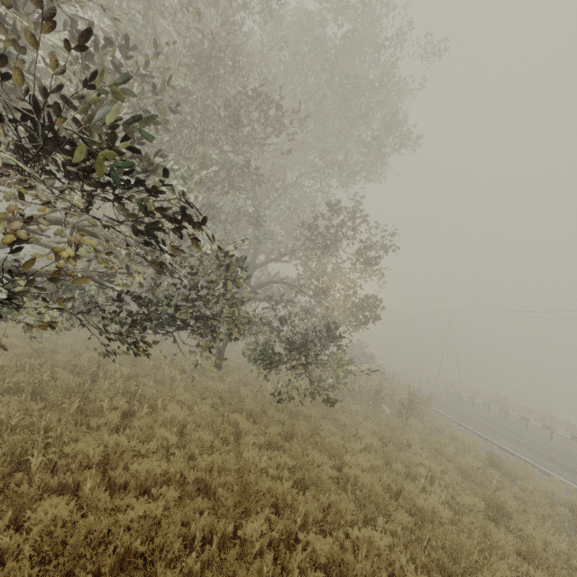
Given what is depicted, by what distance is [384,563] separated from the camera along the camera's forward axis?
4465 mm

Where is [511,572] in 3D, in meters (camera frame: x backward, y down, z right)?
(-4.90, 4.81, 3.79)

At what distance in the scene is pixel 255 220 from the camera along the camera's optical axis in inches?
479

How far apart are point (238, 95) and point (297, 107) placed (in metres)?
5.81

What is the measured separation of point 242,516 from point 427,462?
21.7 ft

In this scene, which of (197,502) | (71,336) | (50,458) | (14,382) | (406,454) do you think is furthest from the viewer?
(71,336)

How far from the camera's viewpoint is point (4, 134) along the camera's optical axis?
7.30 feet

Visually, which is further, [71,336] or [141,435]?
[71,336]

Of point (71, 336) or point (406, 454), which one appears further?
point (71, 336)

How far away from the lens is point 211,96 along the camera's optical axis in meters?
8.80

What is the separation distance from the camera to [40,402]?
267 inches

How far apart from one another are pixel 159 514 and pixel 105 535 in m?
0.67

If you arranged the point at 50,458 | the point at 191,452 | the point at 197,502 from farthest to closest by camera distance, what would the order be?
1. the point at 191,452
2. the point at 50,458
3. the point at 197,502

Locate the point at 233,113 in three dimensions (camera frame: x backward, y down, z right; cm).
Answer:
(-805, -490, -152)

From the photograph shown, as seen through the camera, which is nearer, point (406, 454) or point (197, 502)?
point (197, 502)

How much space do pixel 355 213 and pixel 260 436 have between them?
8575 mm

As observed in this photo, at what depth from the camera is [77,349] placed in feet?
38.9

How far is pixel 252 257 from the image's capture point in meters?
14.5

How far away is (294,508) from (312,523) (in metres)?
0.42

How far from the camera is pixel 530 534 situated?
602 cm

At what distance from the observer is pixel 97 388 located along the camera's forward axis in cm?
865

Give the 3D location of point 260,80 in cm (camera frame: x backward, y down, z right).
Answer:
(-1008, -726, -99)
